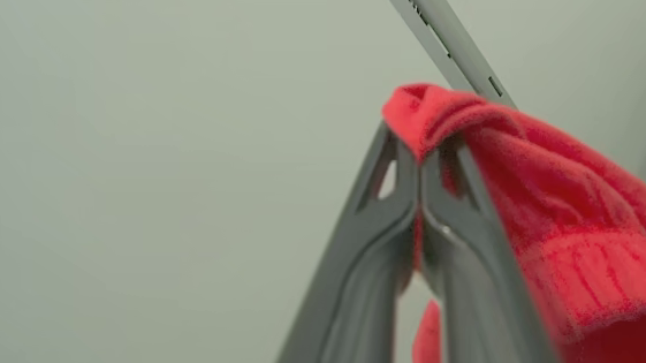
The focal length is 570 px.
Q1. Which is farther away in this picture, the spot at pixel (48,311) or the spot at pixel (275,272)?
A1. spot at pixel (275,272)

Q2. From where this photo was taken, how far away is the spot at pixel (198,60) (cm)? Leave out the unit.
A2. 58.3

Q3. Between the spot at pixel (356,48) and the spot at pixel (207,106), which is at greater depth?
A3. spot at pixel (356,48)

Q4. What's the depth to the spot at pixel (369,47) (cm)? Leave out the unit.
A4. 69.2

